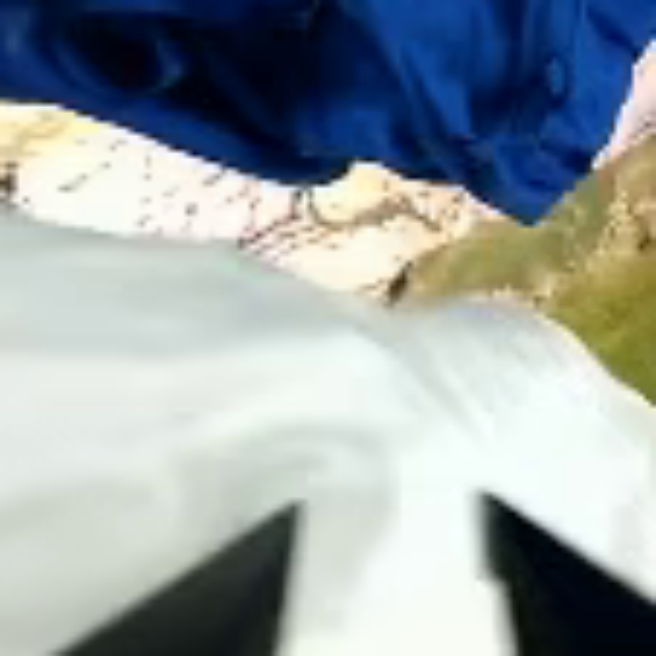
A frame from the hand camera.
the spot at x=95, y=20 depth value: 385 mm
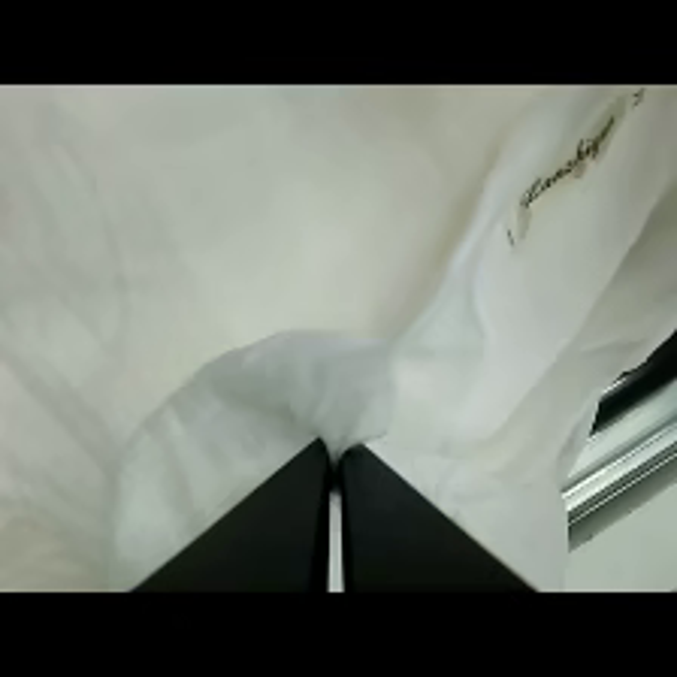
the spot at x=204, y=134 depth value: 253 mm
